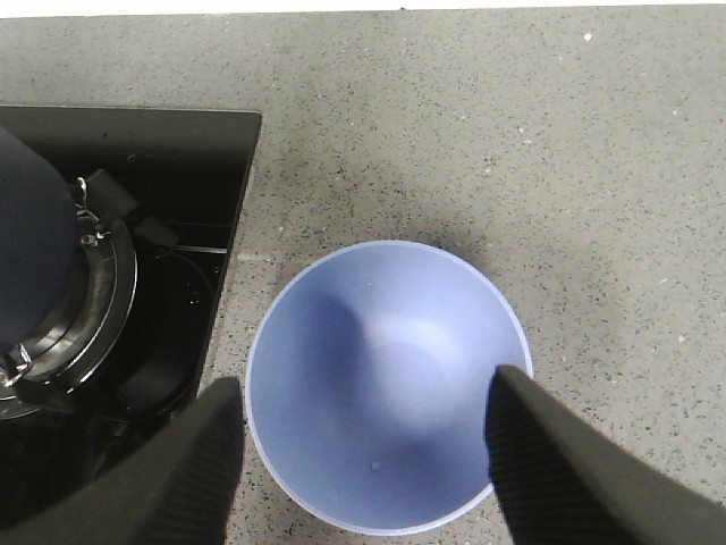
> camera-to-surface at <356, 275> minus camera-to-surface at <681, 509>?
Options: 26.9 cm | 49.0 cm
26.9 cm
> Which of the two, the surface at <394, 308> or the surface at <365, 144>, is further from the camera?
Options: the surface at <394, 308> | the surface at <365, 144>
the surface at <365, 144>
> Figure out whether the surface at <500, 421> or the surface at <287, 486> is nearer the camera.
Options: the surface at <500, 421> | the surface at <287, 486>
the surface at <500, 421>
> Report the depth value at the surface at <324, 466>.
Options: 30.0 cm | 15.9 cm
30.0 cm
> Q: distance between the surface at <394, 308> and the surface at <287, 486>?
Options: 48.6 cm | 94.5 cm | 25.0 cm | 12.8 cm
12.8 cm
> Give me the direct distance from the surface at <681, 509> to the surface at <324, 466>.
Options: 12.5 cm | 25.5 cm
25.5 cm
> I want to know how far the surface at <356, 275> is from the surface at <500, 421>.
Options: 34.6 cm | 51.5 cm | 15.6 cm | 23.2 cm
23.2 cm
